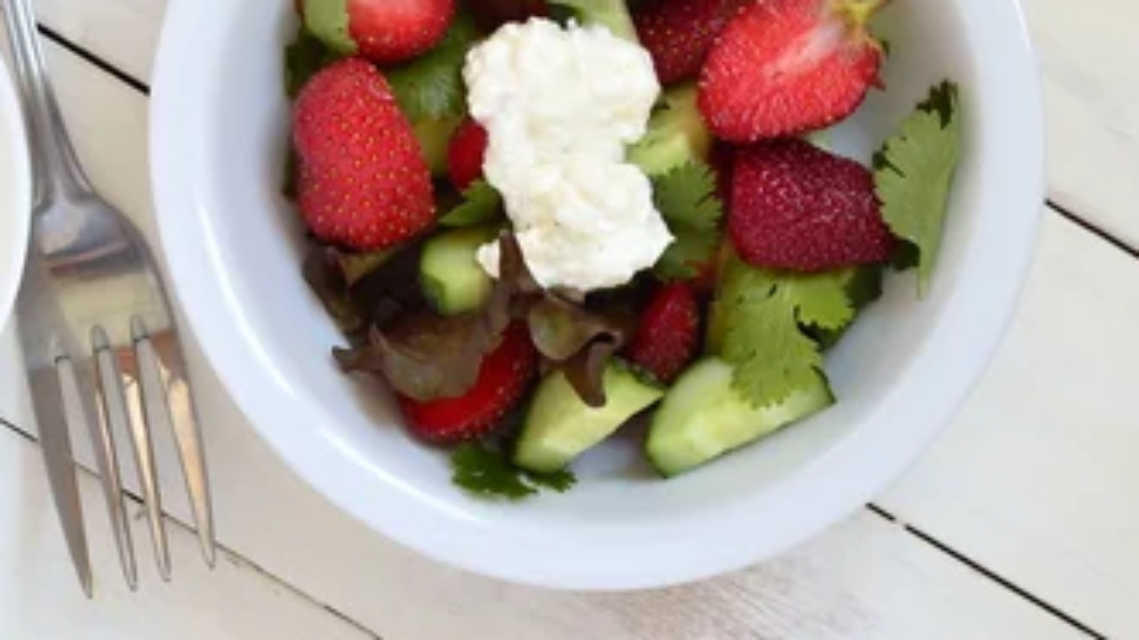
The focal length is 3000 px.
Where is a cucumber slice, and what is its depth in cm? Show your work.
Position in the image: (716, 415)
Edge pixels: (644, 439), (832, 391)
Span in pixels = √((832 − 644)² + (439 − 391)²) = 194 px
True span ≈ 3.1 cm
Distance = focal length × true span ÷ span in pixels = 3000 × 3.1 ÷ 194 = 47.9 cm
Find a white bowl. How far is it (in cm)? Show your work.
Position in the image: (610, 487)
Edge pixels: (159, 200), (1041, 111)
Span in pixels = √((1041 − 159)² + (200 − 111)²) = 886 px
True span ≈ 14.0 cm
Distance = focal length × true span ÷ span in pixels = 3000 × 14.0 ÷ 886 = 47.4 cm
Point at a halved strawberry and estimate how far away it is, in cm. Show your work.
Position in the image: (357, 162)
Edge pixels: (333, 63), (381, 248)
Span in pixels = √((381 − 333)² + (248 − 63)²) = 191 px
True span ≈ 3.0 cm
Distance = focal length × true span ÷ span in pixels = 3000 × 3.0 ÷ 191 = 47.1 cm
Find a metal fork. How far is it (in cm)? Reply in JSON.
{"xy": [70, 220], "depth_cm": 51.6}
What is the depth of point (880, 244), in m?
0.48
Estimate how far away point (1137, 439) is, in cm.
52.5
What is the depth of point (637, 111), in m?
0.47
